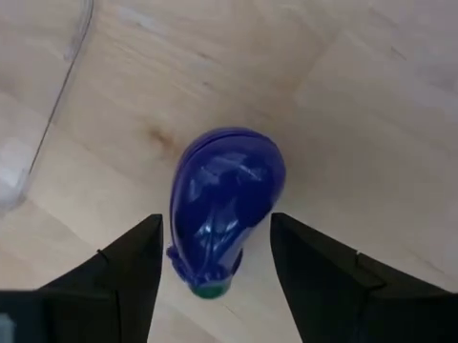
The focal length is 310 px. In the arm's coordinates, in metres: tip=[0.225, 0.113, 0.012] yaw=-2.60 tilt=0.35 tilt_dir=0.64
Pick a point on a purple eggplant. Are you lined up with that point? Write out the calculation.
Purple eggplant: at (225, 194)
Where the gripper would land: (216, 225)
Gap right in the image ≈ 0.003 m
Gap up in the image ≈ 0.015 m
Image right, in the arm's axes = (cos(yaw), sin(yaw)) = (cos(-2.60), sin(-2.60)) = (-0.857, -0.516)
Image up, in the arm's axes = (-sin(yaw), cos(yaw)) = (0.516, -0.857)
Move = gap right × image right + gap up × image up = 0.003 × (-0.857, -0.516) + 0.015 × (0.516, -0.857) = (0.005, -0.014) m
New position = tip + move = (0.225, 0.113) + (0.005, -0.014) = (0.230, 0.099) m
Distance to move = √(0.005² + (-0.014)²) = 0.015 m
Lined up (within 0.02 m)? 0.015 < 0.02, so yes
